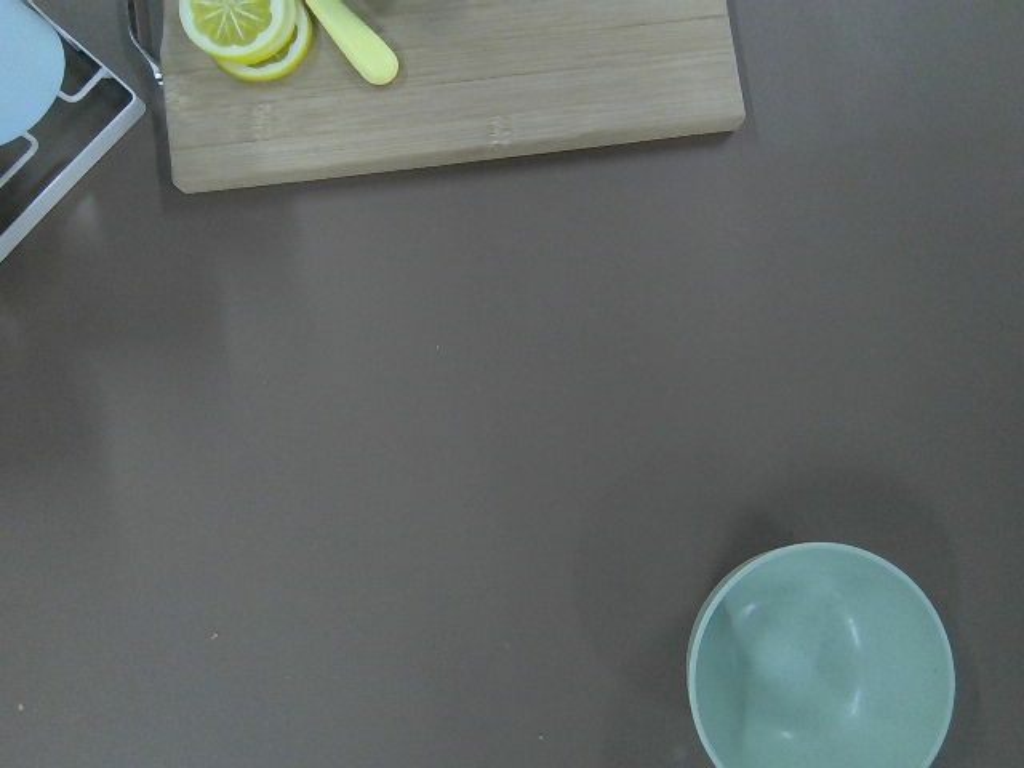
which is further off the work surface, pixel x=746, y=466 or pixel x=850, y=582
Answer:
pixel x=850, y=582
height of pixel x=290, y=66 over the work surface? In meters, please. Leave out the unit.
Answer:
0.020
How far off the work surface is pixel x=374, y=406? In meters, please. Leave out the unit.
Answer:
0.000
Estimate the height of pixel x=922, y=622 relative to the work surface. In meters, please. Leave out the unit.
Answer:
0.046
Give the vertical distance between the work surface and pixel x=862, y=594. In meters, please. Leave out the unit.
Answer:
0.025
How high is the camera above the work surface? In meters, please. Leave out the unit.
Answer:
0.425
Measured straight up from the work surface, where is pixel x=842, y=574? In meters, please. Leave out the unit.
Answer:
0.027
